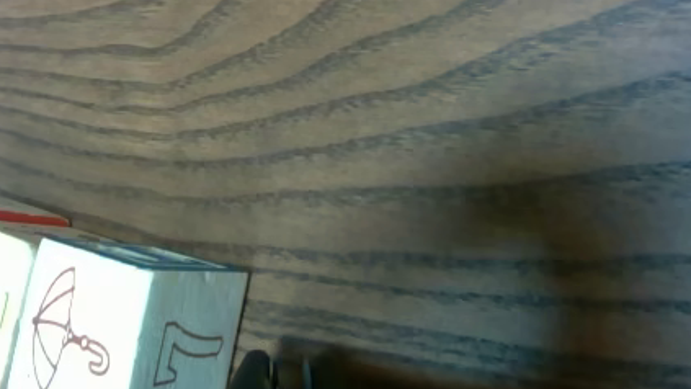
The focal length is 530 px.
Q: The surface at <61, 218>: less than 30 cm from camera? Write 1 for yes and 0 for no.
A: 1
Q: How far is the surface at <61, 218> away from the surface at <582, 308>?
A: about 12.0 cm
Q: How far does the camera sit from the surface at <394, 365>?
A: about 9.5 cm
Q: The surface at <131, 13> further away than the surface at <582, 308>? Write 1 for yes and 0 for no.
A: 1
